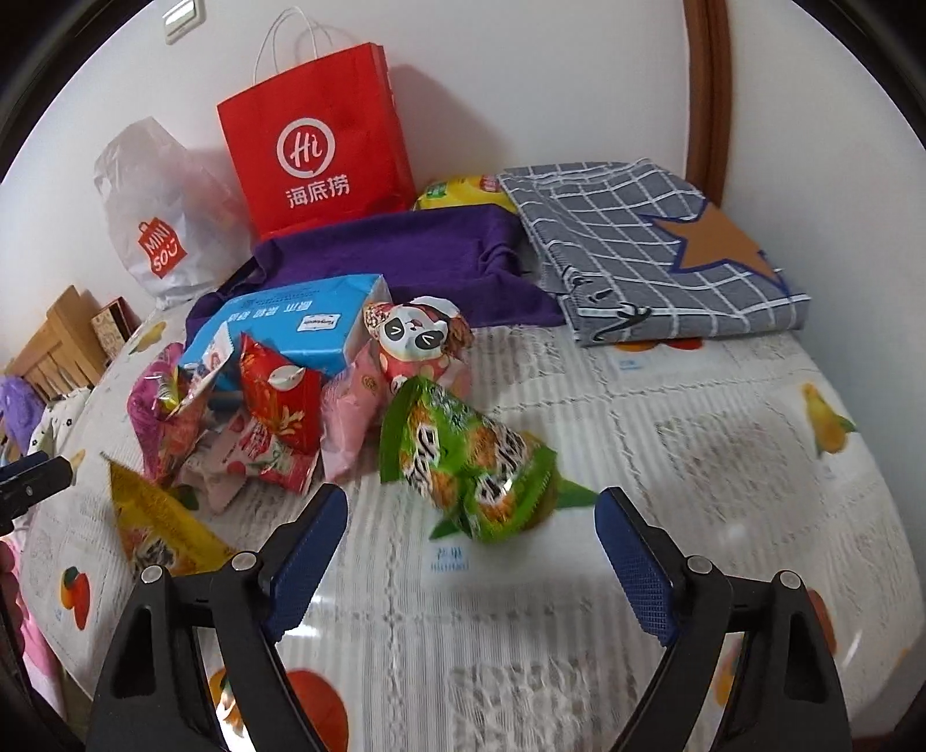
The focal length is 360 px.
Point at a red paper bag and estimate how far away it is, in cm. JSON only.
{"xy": [316, 139], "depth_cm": 32.5}
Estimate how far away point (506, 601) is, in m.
0.133
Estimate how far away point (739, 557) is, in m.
0.124
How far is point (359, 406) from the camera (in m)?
0.160
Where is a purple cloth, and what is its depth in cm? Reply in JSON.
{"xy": [400, 255], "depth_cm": 37.6}
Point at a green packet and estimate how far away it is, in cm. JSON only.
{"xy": [463, 463], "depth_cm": 14.2}
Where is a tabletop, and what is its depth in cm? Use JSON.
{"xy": [724, 417], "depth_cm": 18.4}
